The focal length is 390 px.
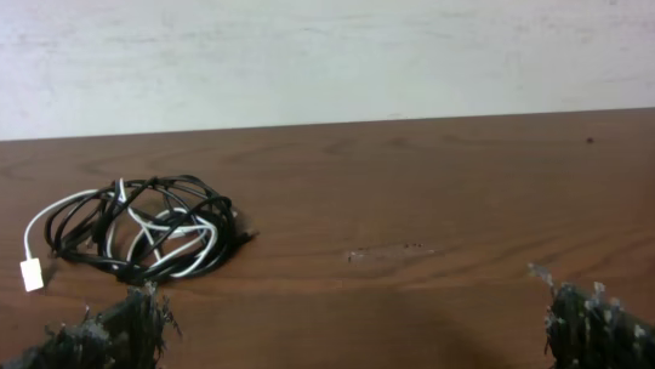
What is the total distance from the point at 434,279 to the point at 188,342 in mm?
198

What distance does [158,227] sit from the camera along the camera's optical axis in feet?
1.262

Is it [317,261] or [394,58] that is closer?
[317,261]

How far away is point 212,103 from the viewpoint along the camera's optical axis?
60.7 cm

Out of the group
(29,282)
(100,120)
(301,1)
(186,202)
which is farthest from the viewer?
(100,120)

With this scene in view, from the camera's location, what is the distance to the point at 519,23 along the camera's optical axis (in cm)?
54.4

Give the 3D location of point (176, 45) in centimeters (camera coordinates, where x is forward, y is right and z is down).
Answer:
(56.4, -21.3, -19.7)

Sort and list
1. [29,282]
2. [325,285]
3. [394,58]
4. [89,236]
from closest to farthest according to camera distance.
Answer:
[325,285] < [29,282] < [89,236] < [394,58]

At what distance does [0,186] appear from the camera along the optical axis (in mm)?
510

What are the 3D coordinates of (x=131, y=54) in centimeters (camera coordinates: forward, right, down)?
(56.9, -27.9, -18.6)

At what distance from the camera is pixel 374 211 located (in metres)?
0.415

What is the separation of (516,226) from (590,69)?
363 mm

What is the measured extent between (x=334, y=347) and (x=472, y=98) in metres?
0.463

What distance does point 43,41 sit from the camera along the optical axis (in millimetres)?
562

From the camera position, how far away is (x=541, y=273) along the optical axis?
32.4 cm

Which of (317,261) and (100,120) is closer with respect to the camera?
(317,261)

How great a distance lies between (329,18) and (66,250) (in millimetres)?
417

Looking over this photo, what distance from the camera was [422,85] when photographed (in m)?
0.591

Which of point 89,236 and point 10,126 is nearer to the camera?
point 89,236

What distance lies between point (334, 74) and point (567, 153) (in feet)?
1.105

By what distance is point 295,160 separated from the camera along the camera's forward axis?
0.523 m

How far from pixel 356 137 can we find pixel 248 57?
194 millimetres

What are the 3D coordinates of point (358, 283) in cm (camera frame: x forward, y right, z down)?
(33.0, 2.6, 8.3)
